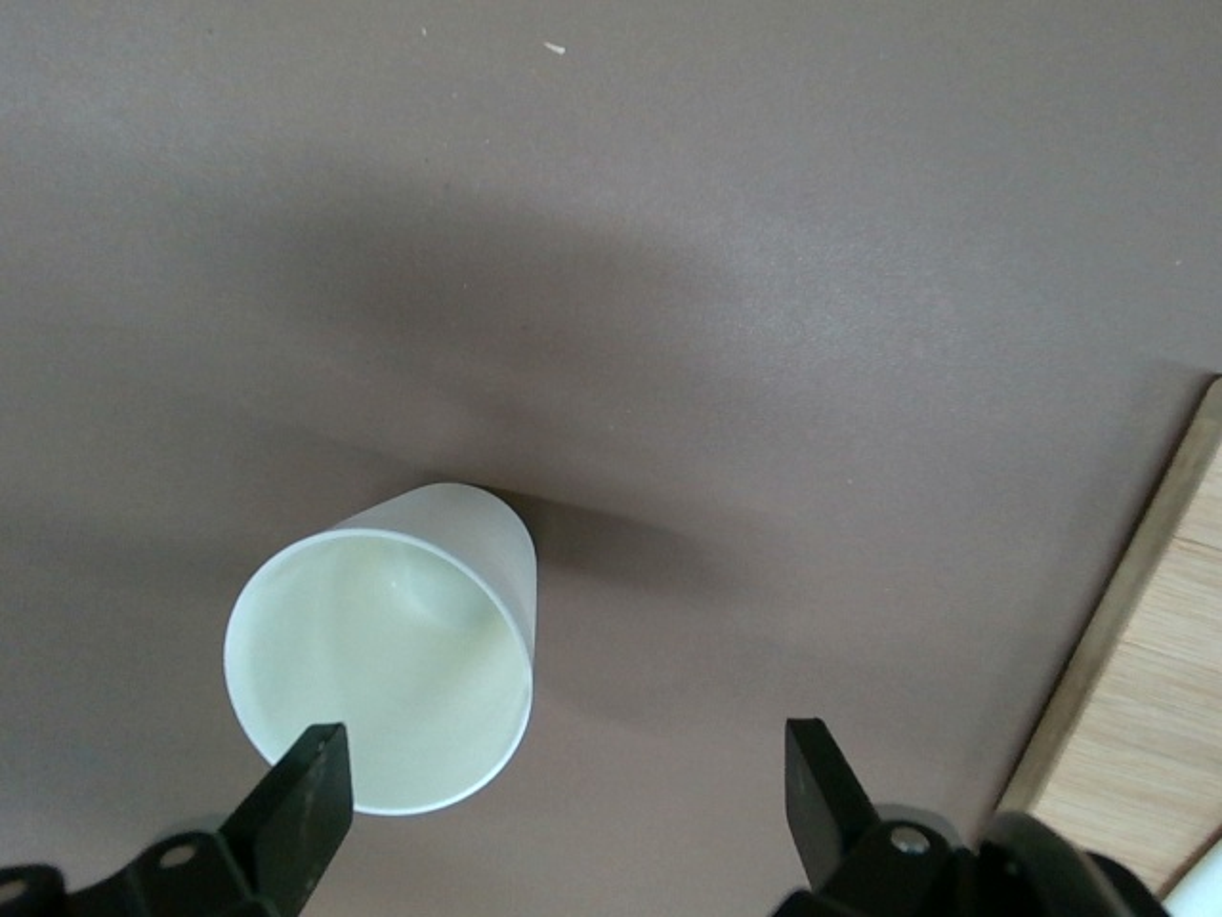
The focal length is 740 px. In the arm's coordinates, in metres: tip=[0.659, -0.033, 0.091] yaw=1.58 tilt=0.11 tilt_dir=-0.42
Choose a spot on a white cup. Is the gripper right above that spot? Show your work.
White cup: at (388, 625)
Where the gripper would land: (594, 576)
Gap right in the image ≈ -0.067 m
Gap up in the image ≈ -0.011 m
Image right, in the arm's axes = (cos(yaw), sin(yaw)) = (cos(1.58), sin(1.58)) = (-0.009, 1.000)
Image up, in the arm's axes = (-sin(yaw), cos(yaw)) = (-1.000, -0.009)
Move = gap right * image right + gap up * image up = -0.067 * (-0.009, 1.000) + (-0.011) * (-1.000, -0.009) = (0.012, -0.067) m
Target = tip + move = (0.659, -0.033) + (0.012, -0.067) = (0.671, -0.100) m
Distance to move = sqrt(0.012^2 + (-0.067)^2) = 0.068 m
Lined up (within 0.02 m)? 0.068 >= 0.02, so no
